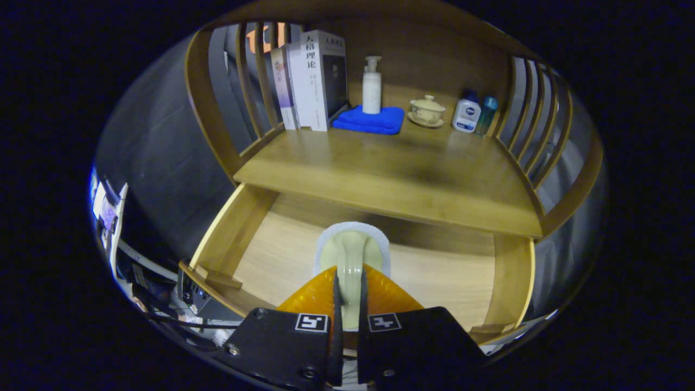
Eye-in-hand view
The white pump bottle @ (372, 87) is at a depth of 321 mm.
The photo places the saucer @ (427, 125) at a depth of 339 mm.
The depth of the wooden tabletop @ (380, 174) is 239 mm.
